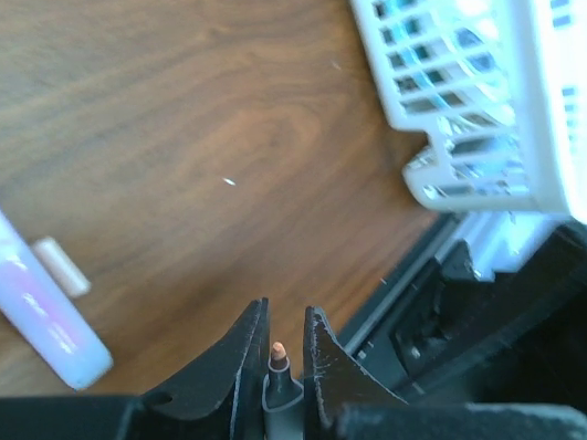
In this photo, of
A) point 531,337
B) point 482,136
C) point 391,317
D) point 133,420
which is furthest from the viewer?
point 391,317

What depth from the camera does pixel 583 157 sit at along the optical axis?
0.484 metres

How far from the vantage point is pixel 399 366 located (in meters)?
0.434

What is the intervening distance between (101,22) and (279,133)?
0.136m

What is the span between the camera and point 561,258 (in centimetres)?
13.7

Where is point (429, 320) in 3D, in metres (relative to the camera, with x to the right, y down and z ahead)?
(0.151, 0.111, 0.467)

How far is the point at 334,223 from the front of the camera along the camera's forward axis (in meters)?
0.374

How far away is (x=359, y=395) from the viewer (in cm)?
7.3

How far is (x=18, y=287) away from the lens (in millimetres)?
191

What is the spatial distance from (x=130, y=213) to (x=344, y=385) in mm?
198

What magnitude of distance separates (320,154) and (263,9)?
0.381 ft

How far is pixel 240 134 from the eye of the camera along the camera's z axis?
30.4 cm

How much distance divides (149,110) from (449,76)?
250mm

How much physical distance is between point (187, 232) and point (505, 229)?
0.585m

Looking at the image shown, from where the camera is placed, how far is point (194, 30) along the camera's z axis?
11.07 inches

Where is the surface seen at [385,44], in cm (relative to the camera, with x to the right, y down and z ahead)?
(8.2, -15.6, 38.7)

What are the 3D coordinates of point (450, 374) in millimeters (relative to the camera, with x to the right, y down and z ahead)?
(57, 56, 151)

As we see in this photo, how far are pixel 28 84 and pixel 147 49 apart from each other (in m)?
0.071

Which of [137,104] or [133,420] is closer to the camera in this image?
[133,420]

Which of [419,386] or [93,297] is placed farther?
[93,297]

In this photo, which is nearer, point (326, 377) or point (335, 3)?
point (326, 377)

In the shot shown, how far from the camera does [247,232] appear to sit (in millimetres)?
305

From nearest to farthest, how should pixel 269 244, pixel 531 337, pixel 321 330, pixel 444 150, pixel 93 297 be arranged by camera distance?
pixel 321 330 → pixel 531 337 → pixel 93 297 → pixel 269 244 → pixel 444 150
